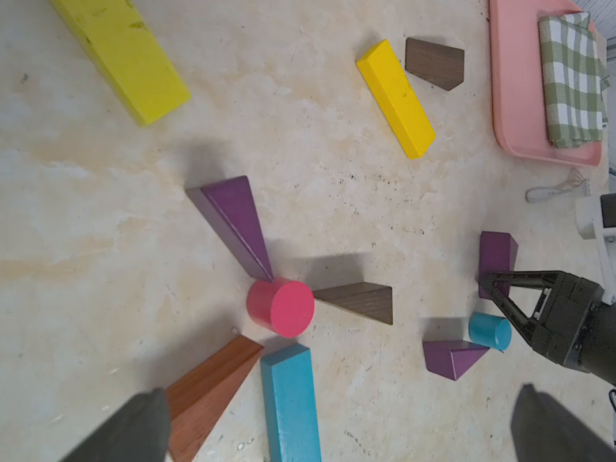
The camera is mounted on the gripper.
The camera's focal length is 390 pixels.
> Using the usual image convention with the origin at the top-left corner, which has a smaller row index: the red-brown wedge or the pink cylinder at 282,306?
The pink cylinder.
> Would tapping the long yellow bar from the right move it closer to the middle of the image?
No.
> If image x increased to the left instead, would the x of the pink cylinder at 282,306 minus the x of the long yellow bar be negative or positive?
Negative.
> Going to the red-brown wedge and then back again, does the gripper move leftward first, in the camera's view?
Yes.
